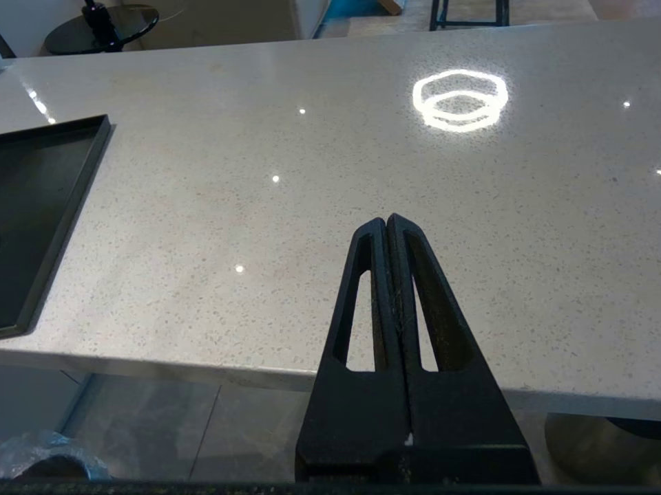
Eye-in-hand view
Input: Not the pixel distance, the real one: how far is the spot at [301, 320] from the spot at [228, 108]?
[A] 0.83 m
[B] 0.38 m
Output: B
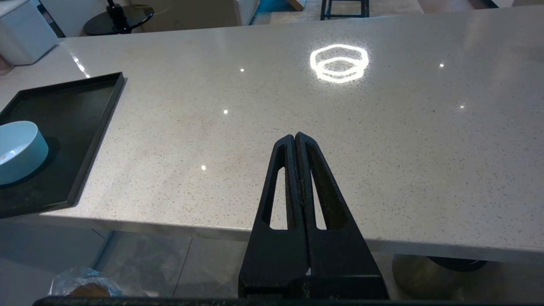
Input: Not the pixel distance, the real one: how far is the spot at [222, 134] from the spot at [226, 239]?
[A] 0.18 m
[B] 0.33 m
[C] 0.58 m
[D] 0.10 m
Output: A
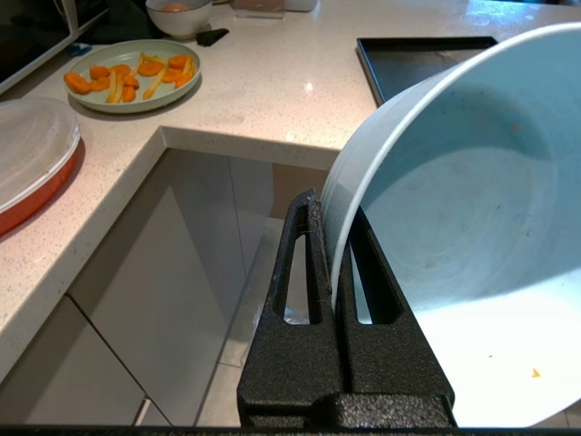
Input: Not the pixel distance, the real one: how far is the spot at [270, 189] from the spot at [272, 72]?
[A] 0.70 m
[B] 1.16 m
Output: A
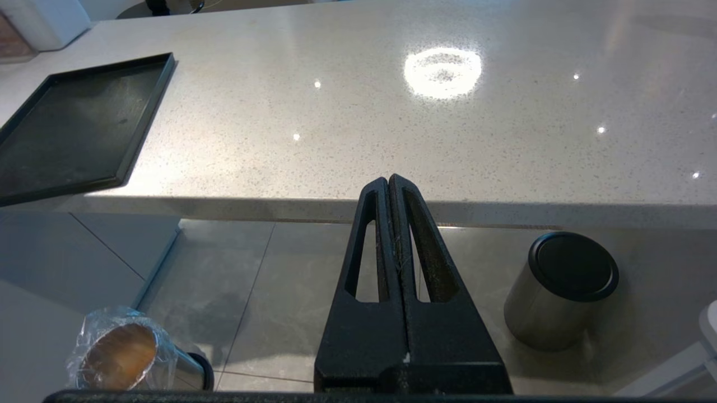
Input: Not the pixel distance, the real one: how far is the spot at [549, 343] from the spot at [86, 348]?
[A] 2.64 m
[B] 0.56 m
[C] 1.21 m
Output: C
